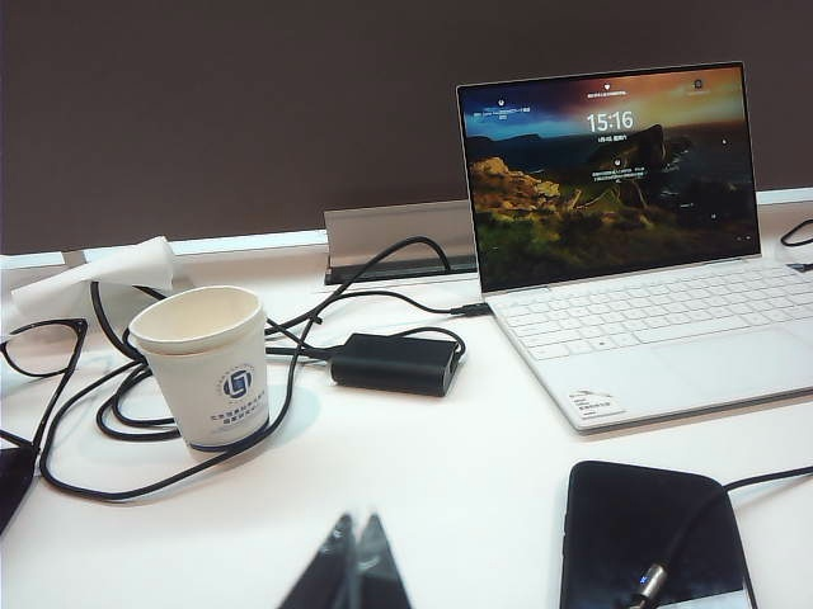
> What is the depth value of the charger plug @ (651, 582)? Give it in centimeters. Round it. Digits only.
25
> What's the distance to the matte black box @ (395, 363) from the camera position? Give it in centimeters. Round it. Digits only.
43
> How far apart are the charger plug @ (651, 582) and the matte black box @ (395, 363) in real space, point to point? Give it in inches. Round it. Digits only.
9
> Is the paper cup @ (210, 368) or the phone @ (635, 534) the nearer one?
phone
